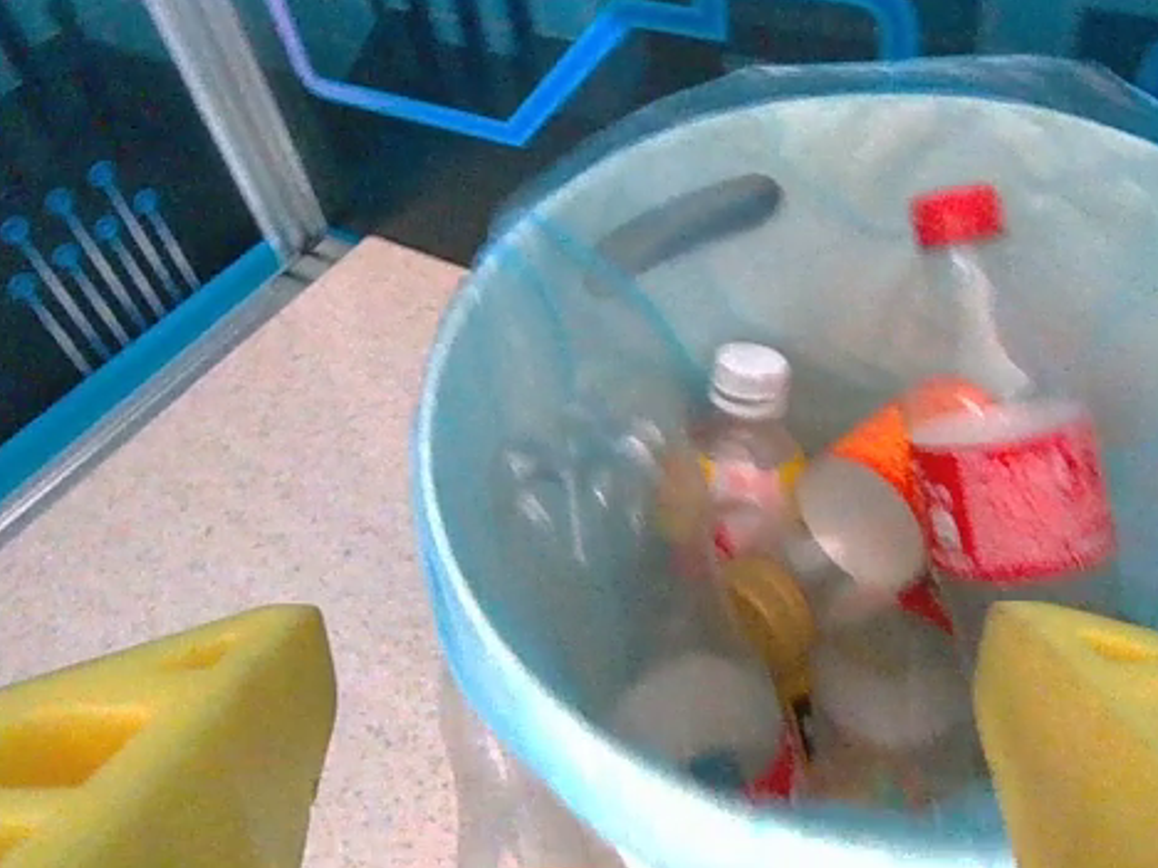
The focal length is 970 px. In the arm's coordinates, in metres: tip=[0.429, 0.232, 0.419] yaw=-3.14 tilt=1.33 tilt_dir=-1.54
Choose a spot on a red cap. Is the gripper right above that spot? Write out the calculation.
Red cap: at (968, 211)
Spot straight below the gripper: below the picture
Gap right in the picture ≈ 0.096 m
Gap up in the picture ≈ 0.221 m
Picture right, in the arm's axes = (cos(yaw), sin(yaw)) = (cos(-3.14), sin(-3.14)) = (-1.000, -0.002)
Picture up, in the arm's axes = (-sin(yaw), cos(yaw)) = (0.002, -1.000)
Move = gap right * picture right + gap up * picture up = 0.096 * (-1.000, -0.002) + 0.221 * (0.002, -1.000) = (-0.096, -0.221) m
New position = tip + move = (0.429, 0.232) + (-0.096, -0.221) = (0.333, 0.011) m
Length of the move = sqrt((-0.096)^2 + (-0.221)^2) = 0.241 m
Lined up (within 0.02 m)? 0.241 >= 0.02, so no
